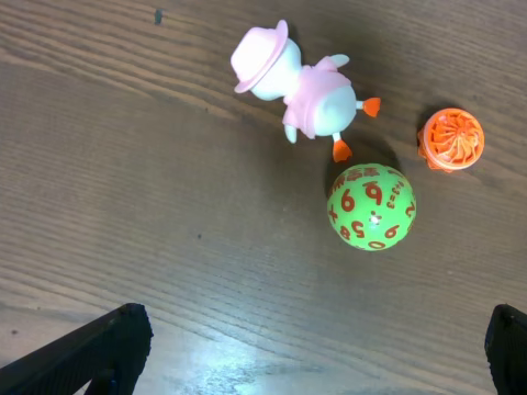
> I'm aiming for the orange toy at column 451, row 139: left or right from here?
Right.
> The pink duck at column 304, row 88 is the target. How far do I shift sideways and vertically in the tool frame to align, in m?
Left by 0.006 metres, up by 0.027 metres.
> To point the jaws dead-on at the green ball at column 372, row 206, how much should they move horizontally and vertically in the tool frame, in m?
Right by 0.041 metres, down by 0.040 metres.
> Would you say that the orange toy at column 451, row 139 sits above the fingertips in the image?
Yes.
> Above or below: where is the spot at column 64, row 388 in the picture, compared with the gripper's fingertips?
Below.
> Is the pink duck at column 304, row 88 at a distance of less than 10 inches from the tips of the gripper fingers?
Yes.
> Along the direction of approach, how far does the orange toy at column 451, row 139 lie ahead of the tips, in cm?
21.6 centimetres.
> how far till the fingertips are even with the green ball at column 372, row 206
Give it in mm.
145 millimetres.
